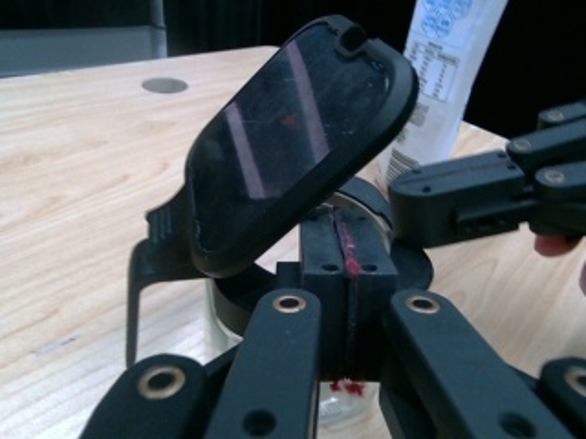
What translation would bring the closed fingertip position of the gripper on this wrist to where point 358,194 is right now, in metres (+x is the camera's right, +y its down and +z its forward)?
(0.017, -0.018, 0.051)

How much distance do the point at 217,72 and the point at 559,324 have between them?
445 millimetres

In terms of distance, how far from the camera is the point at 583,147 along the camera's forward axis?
12.8cm

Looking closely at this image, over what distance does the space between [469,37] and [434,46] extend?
2.4 centimetres

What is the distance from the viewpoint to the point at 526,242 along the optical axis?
0.960 ft

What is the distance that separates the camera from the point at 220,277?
0.336ft

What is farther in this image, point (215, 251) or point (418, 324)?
point (215, 251)

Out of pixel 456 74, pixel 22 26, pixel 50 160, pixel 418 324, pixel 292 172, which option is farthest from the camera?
pixel 22 26

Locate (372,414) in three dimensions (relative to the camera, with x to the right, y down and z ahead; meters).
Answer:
(0.035, 0.086, 0.174)

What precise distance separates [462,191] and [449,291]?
0.140 m

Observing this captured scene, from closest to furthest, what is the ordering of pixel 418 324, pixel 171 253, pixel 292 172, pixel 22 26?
pixel 418 324
pixel 292 172
pixel 171 253
pixel 22 26

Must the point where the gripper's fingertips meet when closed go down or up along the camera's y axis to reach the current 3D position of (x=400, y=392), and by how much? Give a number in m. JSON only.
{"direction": "down", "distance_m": 0.024}

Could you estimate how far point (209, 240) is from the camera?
0.362 ft

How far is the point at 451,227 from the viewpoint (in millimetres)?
126

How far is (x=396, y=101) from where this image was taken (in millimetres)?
93

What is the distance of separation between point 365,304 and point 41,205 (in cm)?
25.3

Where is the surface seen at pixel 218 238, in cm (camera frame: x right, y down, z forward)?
(-2.0, 0.5, 10.6)

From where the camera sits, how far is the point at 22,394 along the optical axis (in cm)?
16.2

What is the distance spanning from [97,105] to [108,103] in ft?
0.034

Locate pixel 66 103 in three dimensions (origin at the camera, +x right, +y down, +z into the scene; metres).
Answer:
(-0.216, -0.111, 0.378)

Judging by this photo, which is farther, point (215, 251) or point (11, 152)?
point (11, 152)

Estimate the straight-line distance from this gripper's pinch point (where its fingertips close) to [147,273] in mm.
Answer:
60

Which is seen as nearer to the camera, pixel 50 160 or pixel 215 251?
pixel 215 251

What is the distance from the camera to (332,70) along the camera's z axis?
10.9 centimetres

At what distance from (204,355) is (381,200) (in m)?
0.109

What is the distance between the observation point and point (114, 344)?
185 mm

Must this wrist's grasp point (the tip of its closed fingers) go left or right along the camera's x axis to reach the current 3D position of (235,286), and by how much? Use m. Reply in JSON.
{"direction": "left", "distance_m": 0.024}
